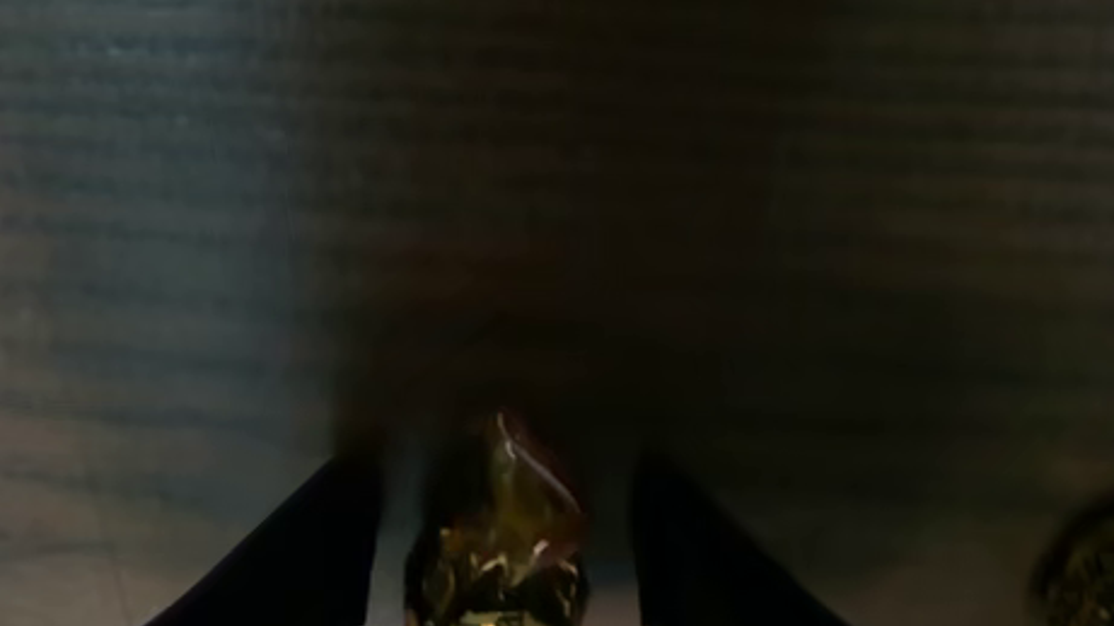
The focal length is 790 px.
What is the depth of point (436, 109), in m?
0.07
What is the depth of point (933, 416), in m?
0.09
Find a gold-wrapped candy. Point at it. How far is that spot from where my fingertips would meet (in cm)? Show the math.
Where the fingertips would meet: at (515, 463), depth ≈ 9.9 cm
Gold-wrapped candy: at (494, 576), depth ≈ 8.2 cm
Forward = object depth - fingertip depth = 8.2 - 9.9 = -1.7 cm
Right of the fingertips ≈ -0.2 cm
Down from the fingertips ≈ 0.6 cm
Total distance = √(forward² + right² + down²) = √((-1.7)² + (-0.2)² + 0.6²) = 1.8 cm
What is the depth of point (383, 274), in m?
0.08
